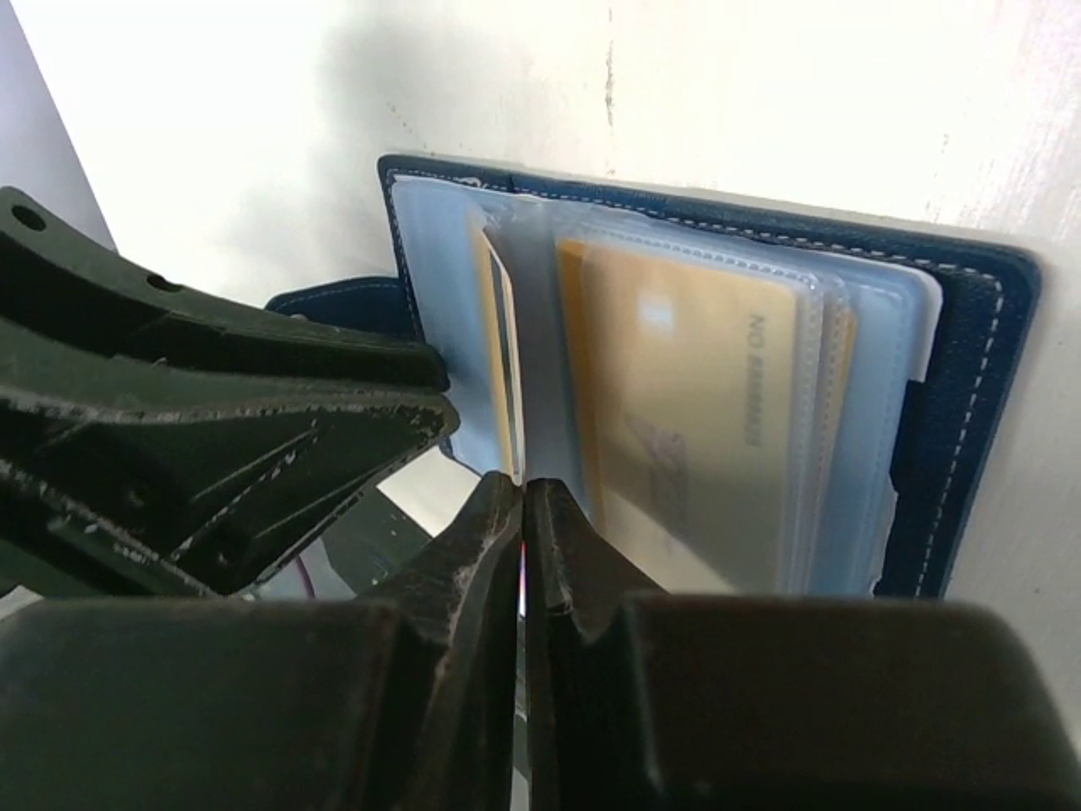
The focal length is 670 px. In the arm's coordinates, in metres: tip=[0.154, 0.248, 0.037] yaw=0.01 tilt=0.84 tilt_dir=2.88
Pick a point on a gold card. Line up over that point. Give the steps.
Gold card: at (681, 345)
Going straight down, the gripper lands at: (592, 440)
Gap right in the picture ≈ 0.020 m
Gap up in the picture ≈ 0.038 m
Picture right, in the arm's axes = (cos(yaw), sin(yaw)) = (cos(0.01), sin(0.01)) = (1.000, 0.010)
Picture up, in the arm's axes = (-sin(yaw), cos(yaw)) = (-0.010, 1.000)
Move = gap right × picture right + gap up × picture up = 0.020 × (1.000, 0.010) + 0.038 × (-0.010, 1.000) = (0.020, 0.038) m
New position = tip + move = (0.154, 0.248) + (0.020, 0.038) = (0.174, 0.286) m
Distance to move = √(0.020² + 0.038²) = 0.043 m
Lined up before moving (within 0.02 m)? 0.043 ≥ 0.02, so no
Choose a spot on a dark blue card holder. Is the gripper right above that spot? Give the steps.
Dark blue card holder: at (988, 283)
Going straight down, the gripper lands at: (592, 440)
Gap right in the picture ≈ 0.062 m
Gap up in the picture ≈ 0.065 m
Picture right, in the arm's axes = (cos(yaw), sin(yaw)) = (cos(0.01), sin(0.01)) = (1.000, 0.010)
Picture up, in the arm's axes = (-sin(yaw), cos(yaw)) = (-0.010, 1.000)
Move = gap right × picture right + gap up × picture up = 0.062 × (1.000, 0.010) + 0.065 × (-0.010, 1.000) = (0.061, 0.066) m
New position = tip + move = (0.154, 0.248) + (0.061, 0.066) = (0.215, 0.314) m
Distance to move = √(0.061² + 0.066²) = 0.090 m
Lined up (within 0.02 m)? 0.090 ≥ 0.02, so no
